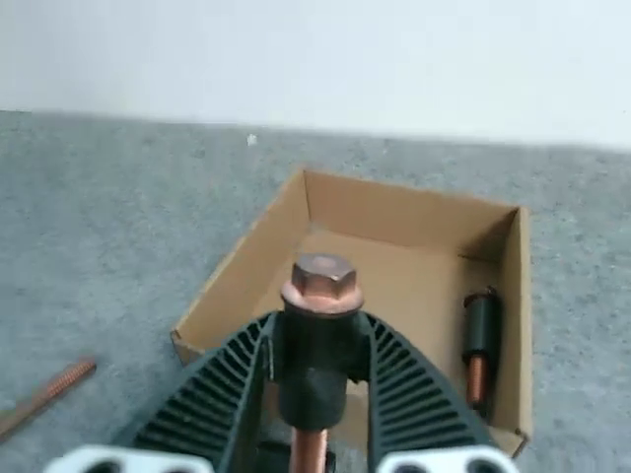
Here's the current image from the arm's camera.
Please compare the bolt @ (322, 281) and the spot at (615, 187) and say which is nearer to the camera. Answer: The bolt @ (322, 281) sits closer.
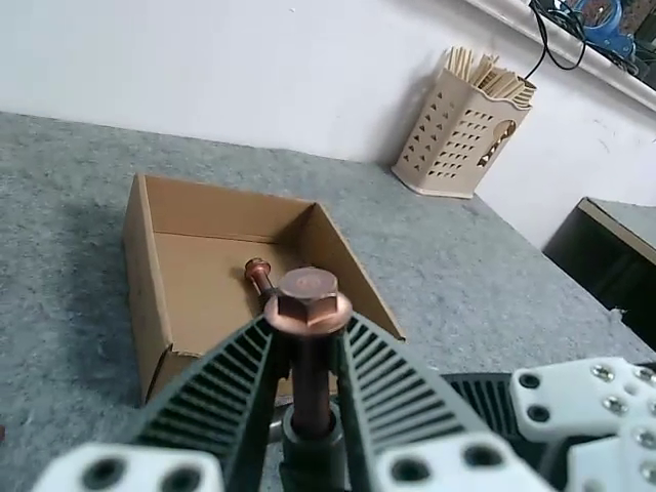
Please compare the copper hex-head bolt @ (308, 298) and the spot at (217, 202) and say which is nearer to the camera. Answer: The copper hex-head bolt @ (308, 298) sits closer.
